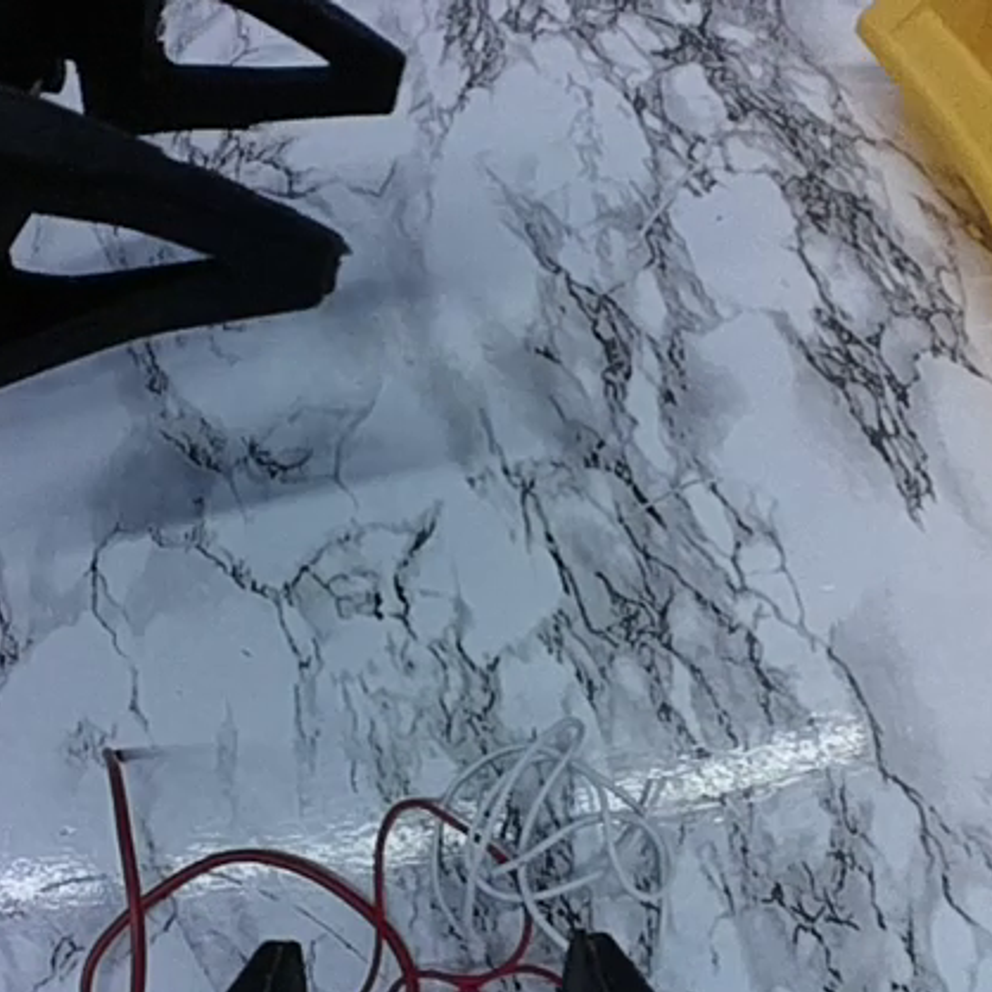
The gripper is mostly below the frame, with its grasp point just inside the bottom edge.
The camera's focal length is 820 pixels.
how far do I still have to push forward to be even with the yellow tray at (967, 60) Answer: 178mm
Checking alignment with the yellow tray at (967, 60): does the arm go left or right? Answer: Right
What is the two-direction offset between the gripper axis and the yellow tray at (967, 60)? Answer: Right by 172mm / up by 150mm
